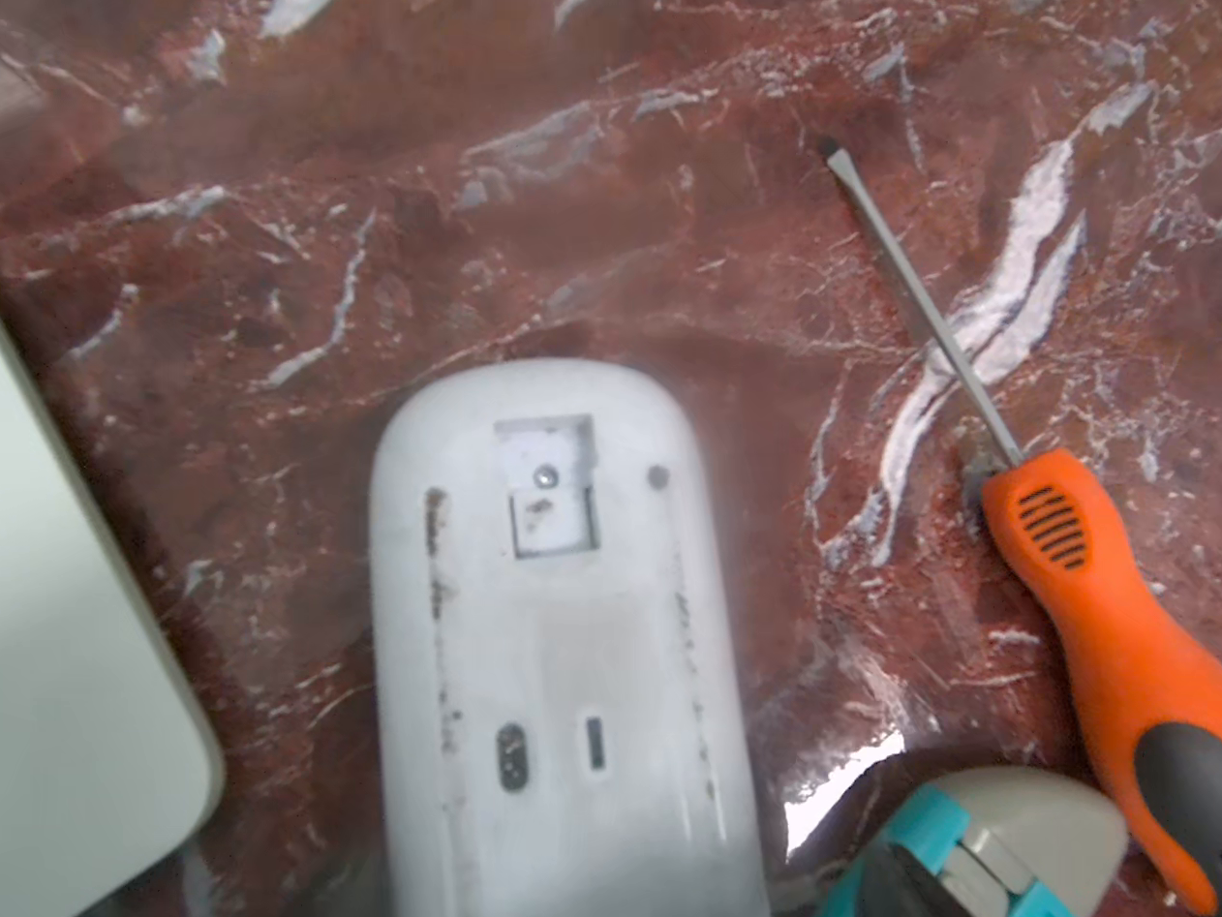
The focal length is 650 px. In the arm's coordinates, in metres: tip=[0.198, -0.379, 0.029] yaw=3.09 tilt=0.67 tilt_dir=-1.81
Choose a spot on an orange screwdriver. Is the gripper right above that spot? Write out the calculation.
Orange screwdriver: pixel (1203, 779)
Spot straight below the gripper: (619, 870)
Error right in the image ≈ 0.093 m
Error up in the image ≈ 0.010 m
Image right, in the arm's axes = (cos(yaw), sin(yaw)) = (cos(3.09), sin(3.09)) = (-0.999, 0.052)
Image up, in the arm's axes = (-sin(yaw), cos(yaw)) = (-0.052, -0.999)
Move = error right × image right + error up × image up = 0.093 × (-0.999, 0.052) + 0.010 × (-0.052, -0.999) = (-0.093, -0.005) m
Goal = tip + move = (0.198, -0.379) + (-0.093, -0.005) = (0.105, -0.384) m
Length of the move = √((-0.093)² + (-0.005)²) = 0.093 m
Lined up (within 0.02 m)? 0.093 ≥ 0.02, so no
